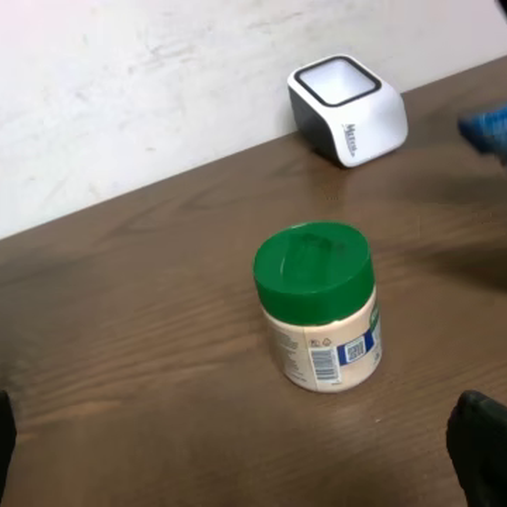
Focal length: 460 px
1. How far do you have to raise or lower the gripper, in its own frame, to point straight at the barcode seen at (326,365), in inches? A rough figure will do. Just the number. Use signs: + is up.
-4
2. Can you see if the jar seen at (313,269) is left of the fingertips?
no
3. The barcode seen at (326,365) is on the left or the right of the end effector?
right
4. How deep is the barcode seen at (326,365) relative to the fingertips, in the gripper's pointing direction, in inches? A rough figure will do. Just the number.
5
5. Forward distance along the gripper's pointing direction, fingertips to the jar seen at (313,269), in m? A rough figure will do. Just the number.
0.15
